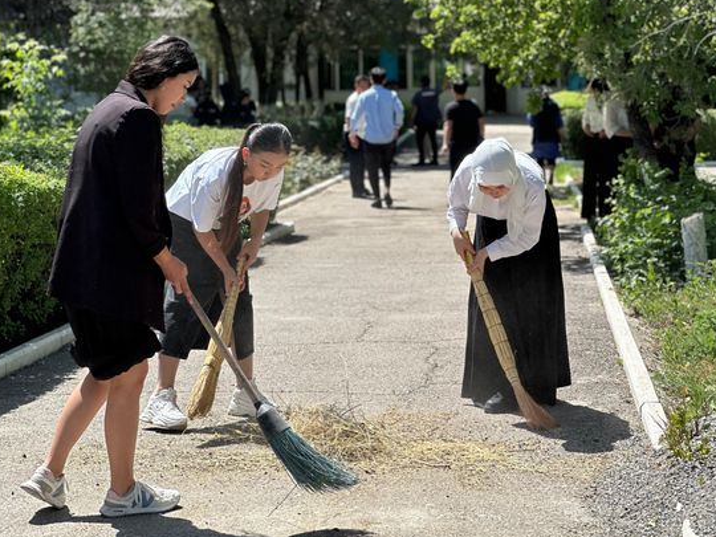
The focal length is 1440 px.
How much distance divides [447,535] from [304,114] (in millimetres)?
30183

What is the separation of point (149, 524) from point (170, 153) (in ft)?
29.0

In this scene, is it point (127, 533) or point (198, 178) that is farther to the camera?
point (198, 178)

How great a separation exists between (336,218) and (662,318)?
947cm

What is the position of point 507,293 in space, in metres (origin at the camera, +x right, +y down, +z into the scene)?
(0.83, 0.14, 7.98)

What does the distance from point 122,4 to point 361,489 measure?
23.7m

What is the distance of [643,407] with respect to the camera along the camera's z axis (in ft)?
25.0

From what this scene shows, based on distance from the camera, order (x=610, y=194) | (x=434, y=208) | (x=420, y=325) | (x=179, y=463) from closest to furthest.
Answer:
(x=179, y=463) → (x=420, y=325) → (x=610, y=194) → (x=434, y=208)

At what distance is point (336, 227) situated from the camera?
18124 mm

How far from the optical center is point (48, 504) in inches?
241

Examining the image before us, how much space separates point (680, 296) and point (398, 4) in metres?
26.4

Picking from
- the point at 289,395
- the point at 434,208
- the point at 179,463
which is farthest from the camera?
the point at 434,208

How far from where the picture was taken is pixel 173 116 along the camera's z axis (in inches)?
1567

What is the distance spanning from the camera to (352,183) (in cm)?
2246

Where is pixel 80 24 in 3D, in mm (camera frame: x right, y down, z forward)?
(-5342, -4692, 27622)

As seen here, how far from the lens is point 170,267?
19.1 feet

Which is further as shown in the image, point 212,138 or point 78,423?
point 212,138

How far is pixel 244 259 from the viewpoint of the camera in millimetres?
7729

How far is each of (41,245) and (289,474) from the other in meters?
4.51

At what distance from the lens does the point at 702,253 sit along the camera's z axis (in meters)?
11.3

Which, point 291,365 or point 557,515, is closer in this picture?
point 557,515

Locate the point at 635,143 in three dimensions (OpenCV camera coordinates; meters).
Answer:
(2.98, -1.34, 15.41)

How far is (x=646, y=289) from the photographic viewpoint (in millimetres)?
11132
